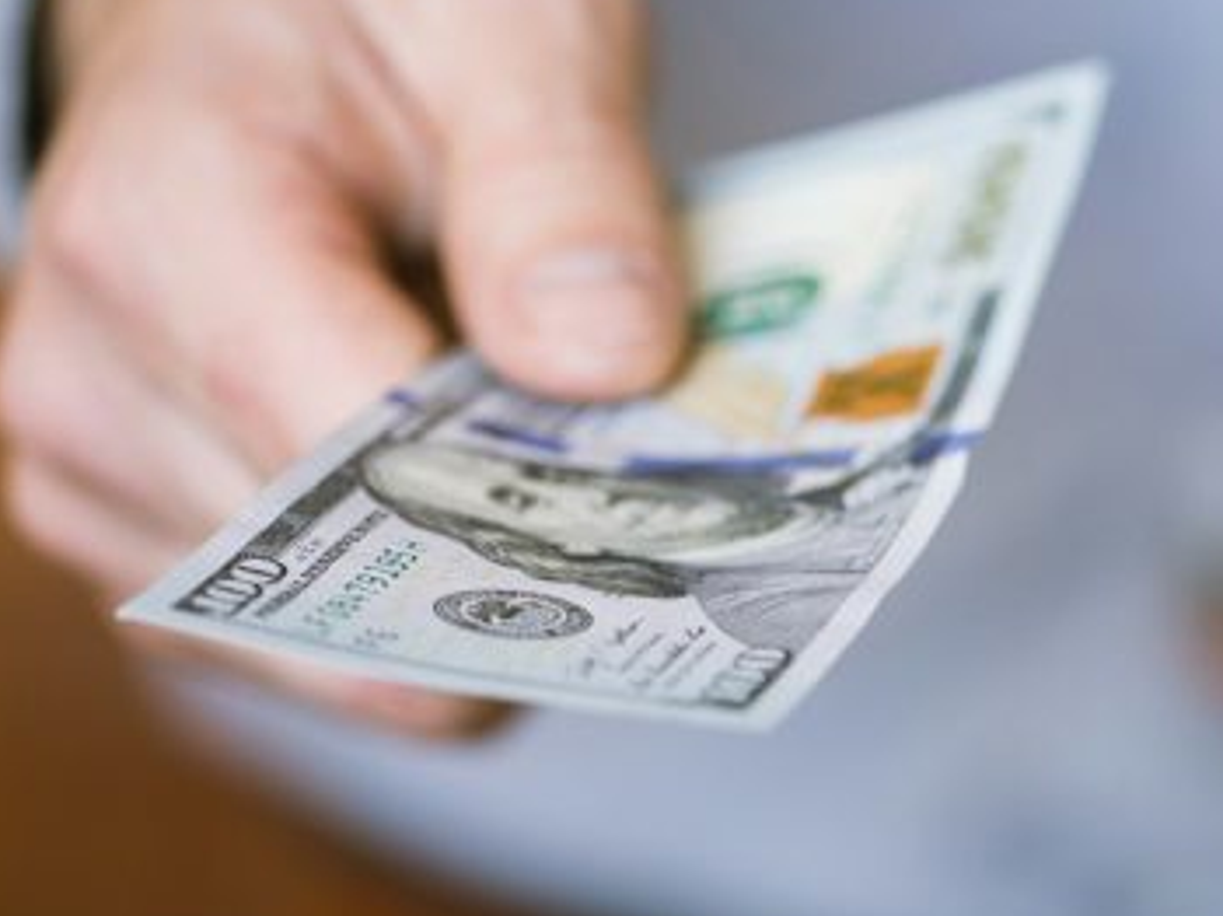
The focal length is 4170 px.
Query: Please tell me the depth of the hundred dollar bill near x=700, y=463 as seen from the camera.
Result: Somewhere near 48.8 cm.
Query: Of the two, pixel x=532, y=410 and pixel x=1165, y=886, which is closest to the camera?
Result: Pixel x=532, y=410 is nearer.
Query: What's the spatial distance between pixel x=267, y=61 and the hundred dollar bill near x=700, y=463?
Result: ~6.9 cm
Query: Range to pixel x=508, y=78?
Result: 46.7 cm, roughly.
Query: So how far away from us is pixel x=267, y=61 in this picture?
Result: Roughly 46.5 cm.
